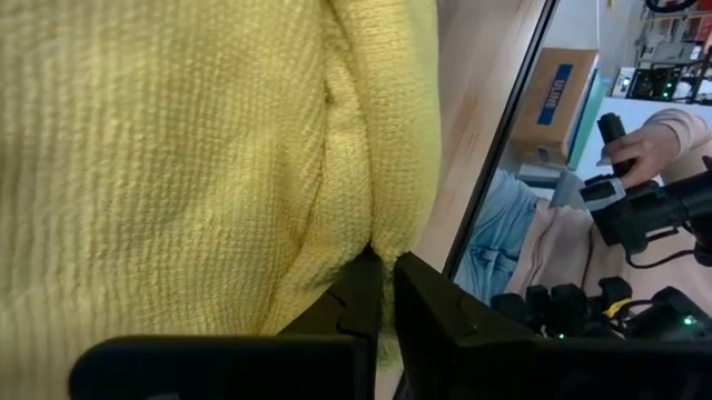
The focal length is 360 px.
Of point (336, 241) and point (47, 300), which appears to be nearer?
point (47, 300)

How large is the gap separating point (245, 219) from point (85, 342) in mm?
39

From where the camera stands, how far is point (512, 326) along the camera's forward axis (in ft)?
0.206

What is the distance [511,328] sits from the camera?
0.062m

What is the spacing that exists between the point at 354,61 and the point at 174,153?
1.87 inches

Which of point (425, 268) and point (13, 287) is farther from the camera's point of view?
point (425, 268)

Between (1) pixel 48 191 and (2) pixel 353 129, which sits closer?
(1) pixel 48 191

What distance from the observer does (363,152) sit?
0.093 m

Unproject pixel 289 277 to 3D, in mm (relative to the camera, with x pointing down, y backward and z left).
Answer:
(20, -98, 19)

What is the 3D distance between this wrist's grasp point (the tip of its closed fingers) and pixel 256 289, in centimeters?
4.0

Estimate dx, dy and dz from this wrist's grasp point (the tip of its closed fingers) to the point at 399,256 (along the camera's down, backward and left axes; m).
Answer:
(-0.005, 0.012, -0.001)

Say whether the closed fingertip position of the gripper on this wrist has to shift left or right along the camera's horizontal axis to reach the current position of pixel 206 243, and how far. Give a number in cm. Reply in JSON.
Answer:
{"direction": "left", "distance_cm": 4.4}

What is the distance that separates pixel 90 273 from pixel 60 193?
16mm

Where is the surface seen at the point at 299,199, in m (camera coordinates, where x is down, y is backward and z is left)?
(-0.001, -0.094, 0.015)

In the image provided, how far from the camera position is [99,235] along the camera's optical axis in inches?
2.61

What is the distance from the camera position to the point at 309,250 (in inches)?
3.87

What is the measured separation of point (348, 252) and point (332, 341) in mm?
61

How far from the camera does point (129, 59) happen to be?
6.3 centimetres

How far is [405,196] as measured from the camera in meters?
0.095

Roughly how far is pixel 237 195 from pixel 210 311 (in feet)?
0.097

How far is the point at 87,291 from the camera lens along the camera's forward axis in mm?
68

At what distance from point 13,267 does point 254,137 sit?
0.161 ft

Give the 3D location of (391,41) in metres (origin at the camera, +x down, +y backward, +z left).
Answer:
(-0.039, -0.087, -0.008)

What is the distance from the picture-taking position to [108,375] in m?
0.034
